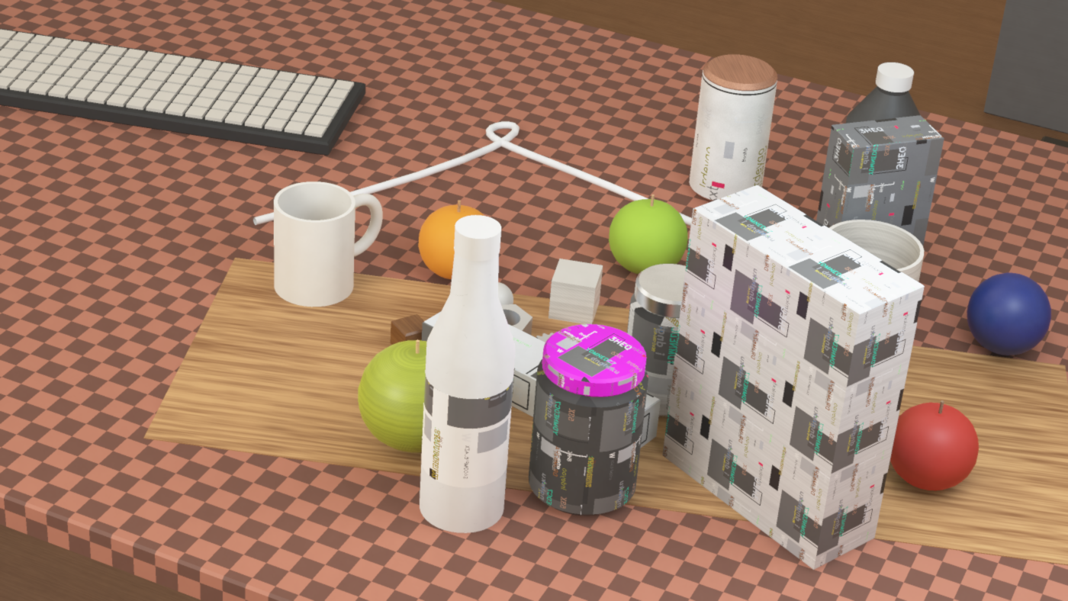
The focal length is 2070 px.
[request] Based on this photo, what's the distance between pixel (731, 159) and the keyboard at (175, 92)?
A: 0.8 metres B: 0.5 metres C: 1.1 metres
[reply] B
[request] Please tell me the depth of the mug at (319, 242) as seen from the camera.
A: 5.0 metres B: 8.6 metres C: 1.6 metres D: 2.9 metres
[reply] C
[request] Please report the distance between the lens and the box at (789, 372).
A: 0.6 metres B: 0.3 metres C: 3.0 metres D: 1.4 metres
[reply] D
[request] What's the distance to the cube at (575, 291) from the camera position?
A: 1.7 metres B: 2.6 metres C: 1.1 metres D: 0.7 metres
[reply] A
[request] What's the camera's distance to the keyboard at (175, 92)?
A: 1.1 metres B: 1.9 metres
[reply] B
